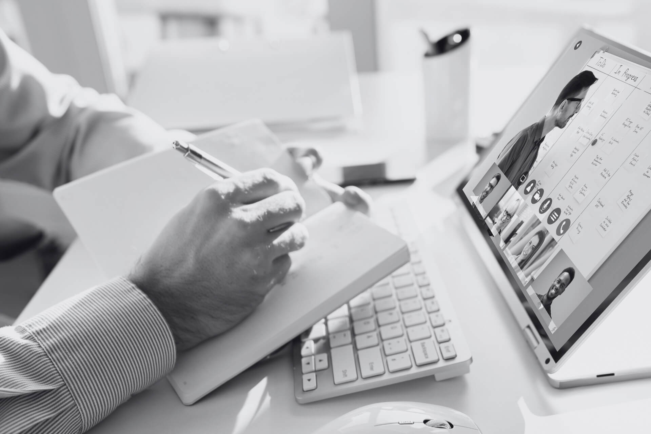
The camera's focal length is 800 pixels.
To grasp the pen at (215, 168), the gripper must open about 0.4 inches.
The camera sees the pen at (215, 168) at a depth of 24.3 inches.
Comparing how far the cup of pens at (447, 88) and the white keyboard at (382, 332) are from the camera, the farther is the cup of pens.
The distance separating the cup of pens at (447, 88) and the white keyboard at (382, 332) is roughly 14.2 inches.
